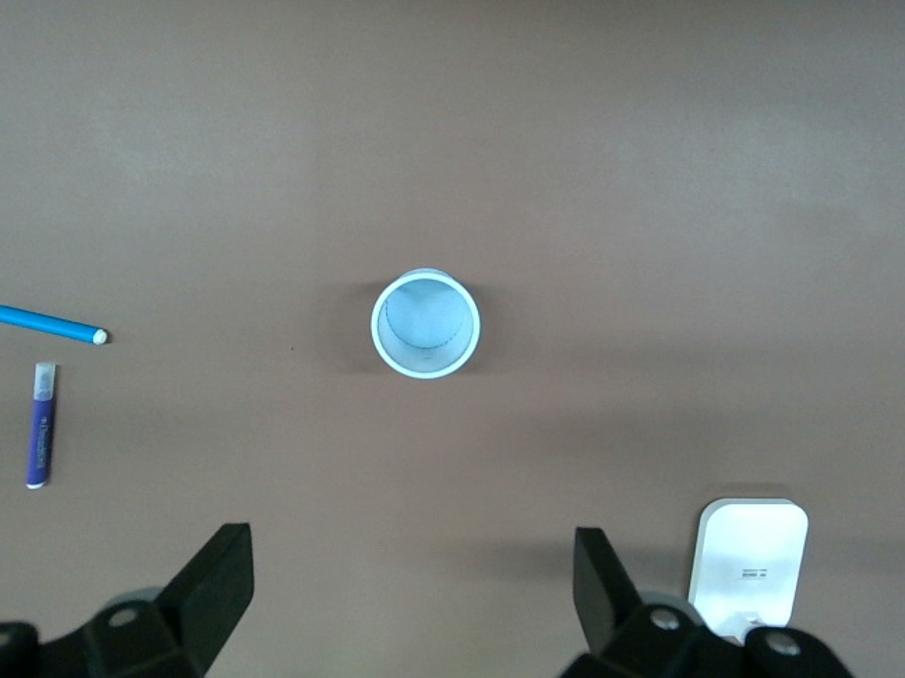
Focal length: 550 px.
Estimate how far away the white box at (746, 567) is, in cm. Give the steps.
Real span: about 12.6 cm
Endpoints: (693, 558), (798, 576)
Apparent span = sqrt((798 - 693)^2 + (576 - 558)^2) = 107 px
Distance from the camera = focal length * real span / apparent span = 550 * 12.6 / 107 = 64.8 cm
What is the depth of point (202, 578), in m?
0.121
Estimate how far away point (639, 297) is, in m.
0.561
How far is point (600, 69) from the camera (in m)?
0.514
